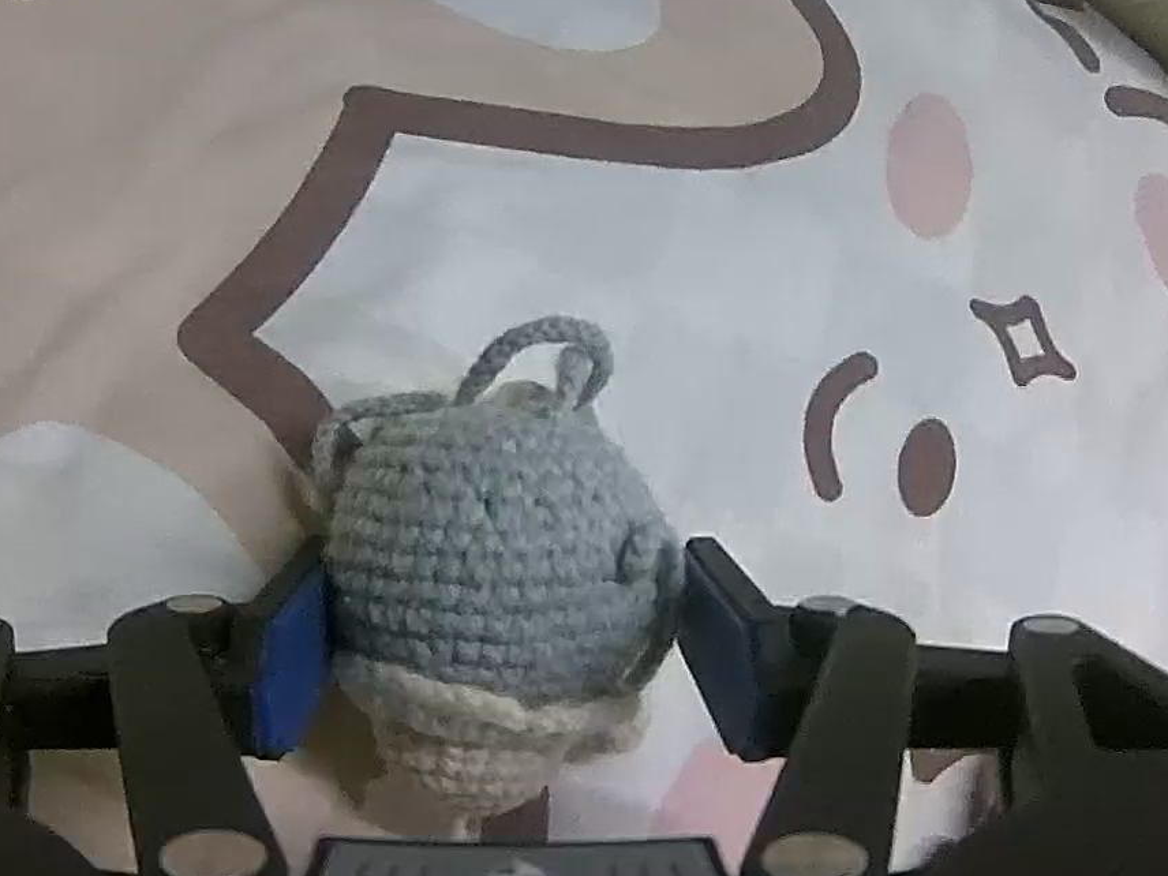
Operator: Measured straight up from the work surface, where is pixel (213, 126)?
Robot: Around 0 mm.
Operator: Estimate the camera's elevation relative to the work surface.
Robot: Around 174 mm.
